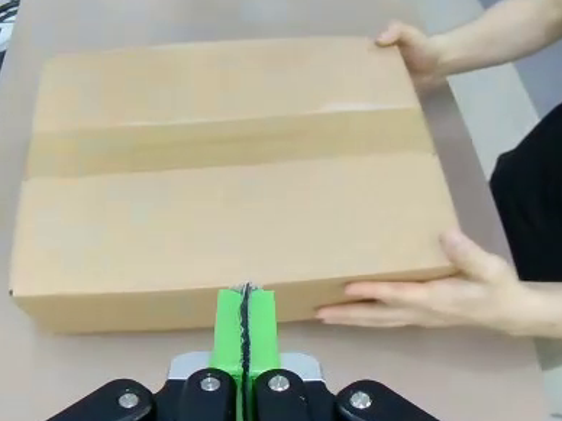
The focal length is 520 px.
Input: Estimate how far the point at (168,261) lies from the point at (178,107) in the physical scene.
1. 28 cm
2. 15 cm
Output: 2
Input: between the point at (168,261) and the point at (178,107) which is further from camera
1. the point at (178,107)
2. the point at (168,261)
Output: 1
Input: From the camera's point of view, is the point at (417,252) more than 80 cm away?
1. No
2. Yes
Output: 1
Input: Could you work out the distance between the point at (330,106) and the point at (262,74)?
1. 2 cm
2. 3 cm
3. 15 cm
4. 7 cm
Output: 4
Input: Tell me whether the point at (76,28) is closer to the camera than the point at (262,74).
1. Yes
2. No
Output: 2
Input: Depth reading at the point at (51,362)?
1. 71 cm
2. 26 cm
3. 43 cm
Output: 3
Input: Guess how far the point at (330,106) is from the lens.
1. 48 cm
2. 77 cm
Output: 1
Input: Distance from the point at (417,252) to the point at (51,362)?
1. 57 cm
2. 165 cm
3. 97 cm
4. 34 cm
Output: 4
